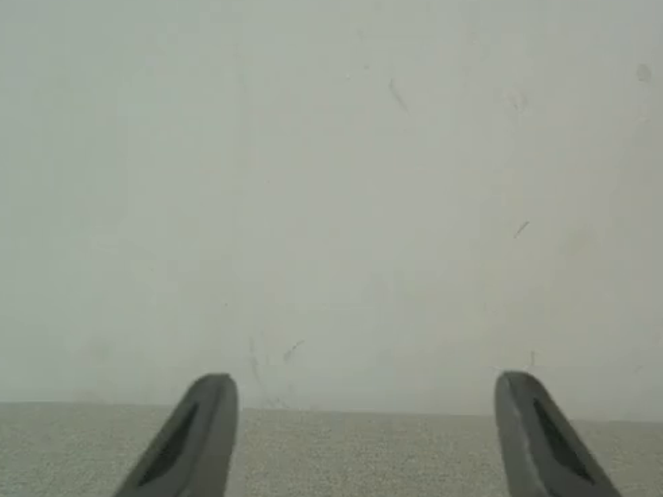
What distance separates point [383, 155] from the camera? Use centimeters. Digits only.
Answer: 58.0
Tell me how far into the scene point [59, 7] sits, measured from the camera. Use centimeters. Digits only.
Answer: 57.0
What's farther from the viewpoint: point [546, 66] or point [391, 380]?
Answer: point [391, 380]
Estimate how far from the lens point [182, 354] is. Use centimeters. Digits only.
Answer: 64.6
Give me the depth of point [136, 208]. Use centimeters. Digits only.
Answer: 60.9
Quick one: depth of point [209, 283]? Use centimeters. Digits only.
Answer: 62.3
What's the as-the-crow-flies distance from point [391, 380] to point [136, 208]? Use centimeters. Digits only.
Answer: 28.1
